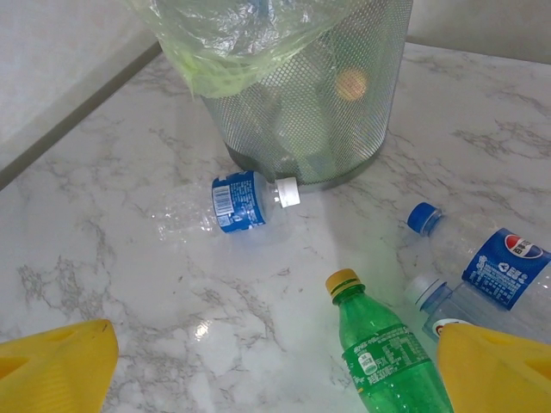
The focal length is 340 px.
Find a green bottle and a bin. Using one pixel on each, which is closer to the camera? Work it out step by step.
Green bottle: pixel (387, 353), depth ~ 24.0 cm
Bin: pixel (344, 112), depth ~ 31.8 cm
Depths: 24.0 < 31.8
Closer: green bottle
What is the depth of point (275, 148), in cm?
34.9
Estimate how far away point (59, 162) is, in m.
0.530
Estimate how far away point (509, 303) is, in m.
0.264
